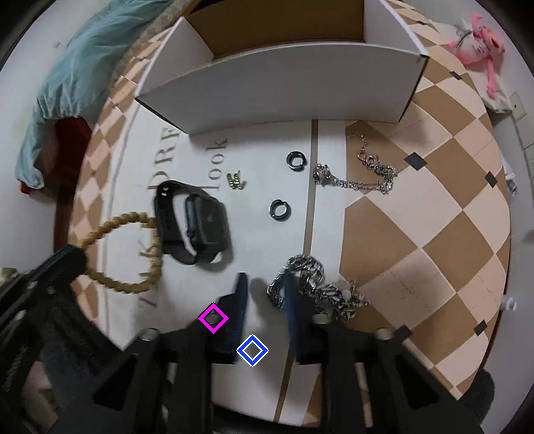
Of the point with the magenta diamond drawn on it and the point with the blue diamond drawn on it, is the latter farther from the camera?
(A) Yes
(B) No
A
